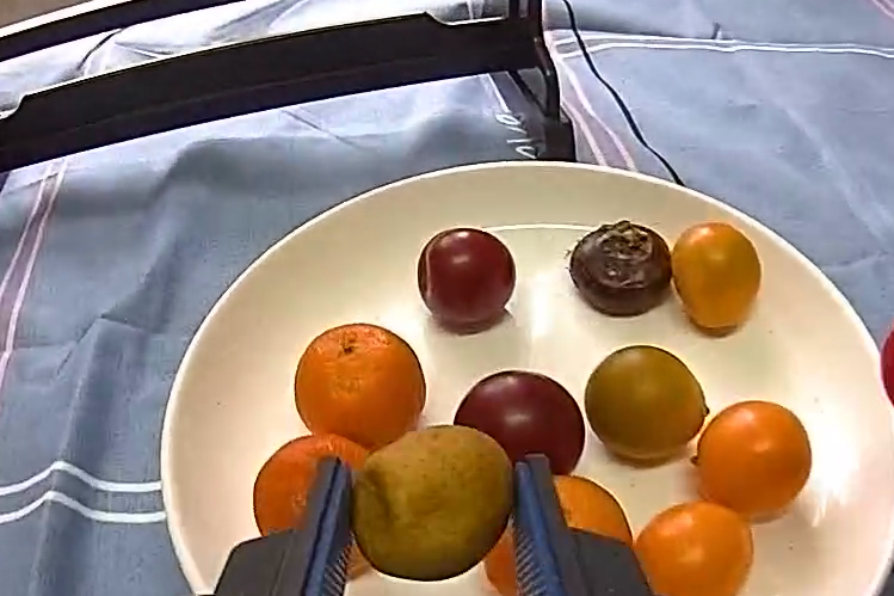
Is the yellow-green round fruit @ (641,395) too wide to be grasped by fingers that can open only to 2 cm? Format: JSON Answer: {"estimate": true}
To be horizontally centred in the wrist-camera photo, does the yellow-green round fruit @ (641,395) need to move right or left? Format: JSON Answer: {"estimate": "left"}
